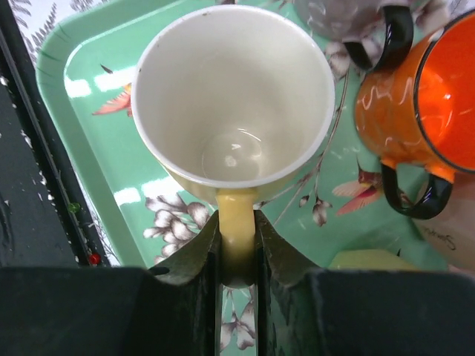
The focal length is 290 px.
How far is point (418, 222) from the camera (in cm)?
22.8
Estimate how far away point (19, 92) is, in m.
0.235
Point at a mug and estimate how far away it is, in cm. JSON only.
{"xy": [233, 98], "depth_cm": 16.5}
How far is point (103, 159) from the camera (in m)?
0.237
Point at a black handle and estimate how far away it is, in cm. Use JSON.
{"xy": [398, 18], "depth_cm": 15.6}
